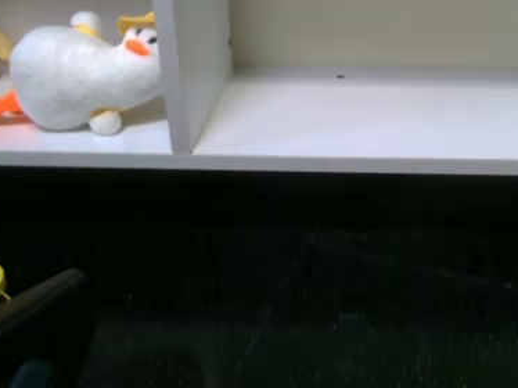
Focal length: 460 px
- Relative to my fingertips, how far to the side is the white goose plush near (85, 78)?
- Probably 16.3cm left.
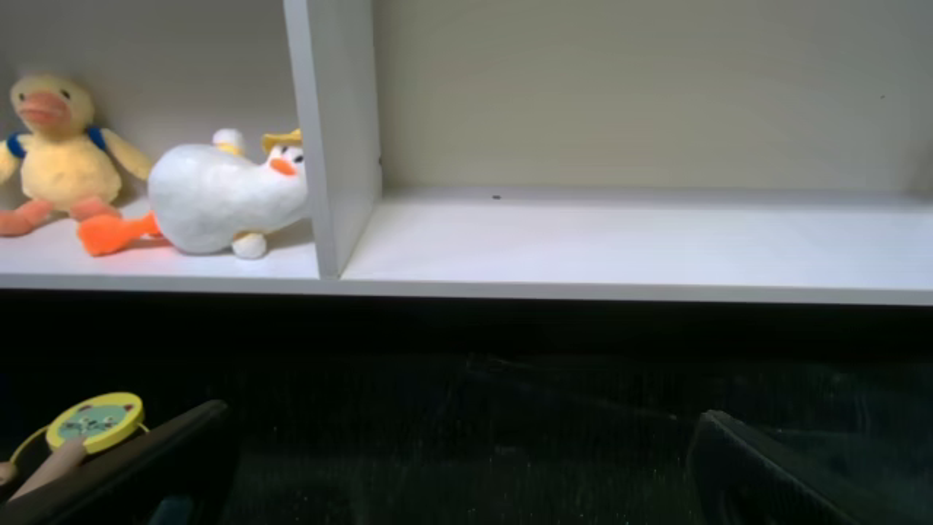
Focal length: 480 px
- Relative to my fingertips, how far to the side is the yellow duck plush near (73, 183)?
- Probably 31.7cm left.
